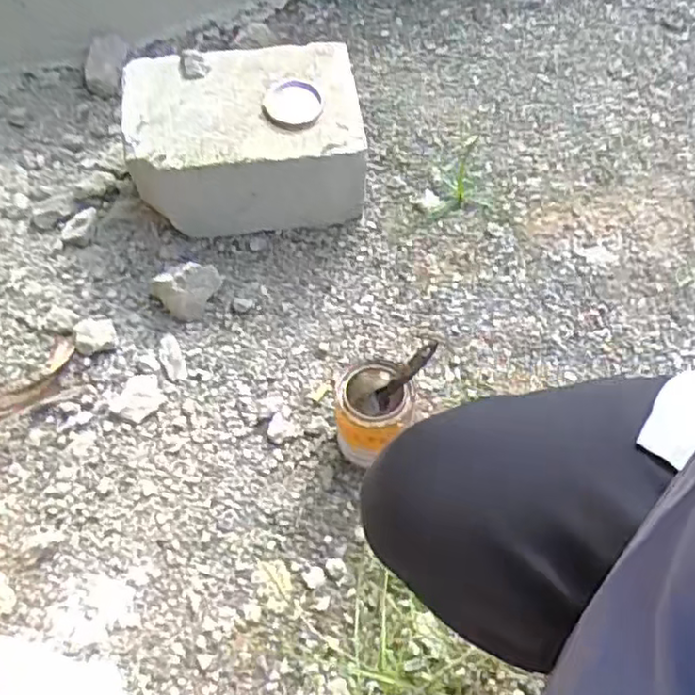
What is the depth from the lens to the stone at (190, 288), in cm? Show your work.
Edges: (150, 282), (222, 282)
Actual span across the line of sight: about 9.0 cm
Span in the image = 222 - 150 = 72 px
Focal length: about 680 px
Distance = focal length * actual span / span in the image = 680 * 9.0 / 72 = 85.0 cm
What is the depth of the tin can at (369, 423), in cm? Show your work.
Edges: (368, 360), (368, 467)
Actual span across the line of sight: about 11.5 cm
Span in the image = 467 - 360 = 107 px
Distance = focal length * actual span / span in the image = 680 * 11.5 / 107 = 73.1 cm
